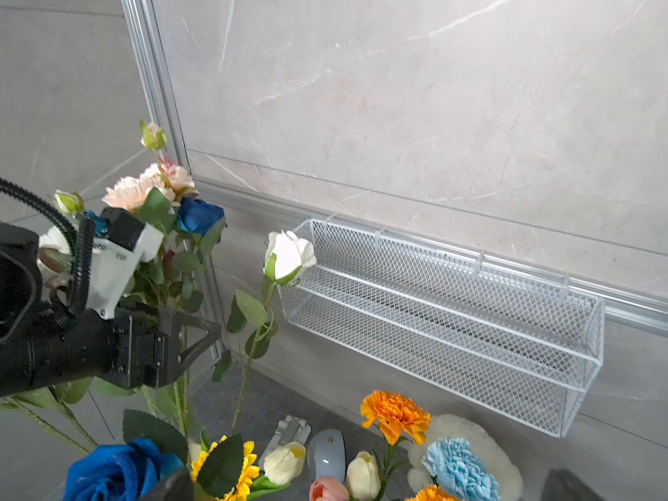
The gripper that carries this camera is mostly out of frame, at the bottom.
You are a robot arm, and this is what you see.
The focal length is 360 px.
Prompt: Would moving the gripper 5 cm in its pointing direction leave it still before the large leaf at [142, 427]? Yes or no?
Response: Yes.

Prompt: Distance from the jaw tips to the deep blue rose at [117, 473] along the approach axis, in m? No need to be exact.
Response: 0.06 m or so.

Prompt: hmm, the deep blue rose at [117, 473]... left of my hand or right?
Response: Should be left.

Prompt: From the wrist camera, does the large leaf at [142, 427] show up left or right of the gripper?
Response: That's left.

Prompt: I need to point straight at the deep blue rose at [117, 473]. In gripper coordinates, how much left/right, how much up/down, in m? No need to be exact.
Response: It's 0.14 m left and 0.08 m down.

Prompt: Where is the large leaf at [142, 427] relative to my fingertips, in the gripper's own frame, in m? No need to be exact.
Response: It's 0.15 m left, 0.09 m down and 0.10 m forward in the gripper's frame.

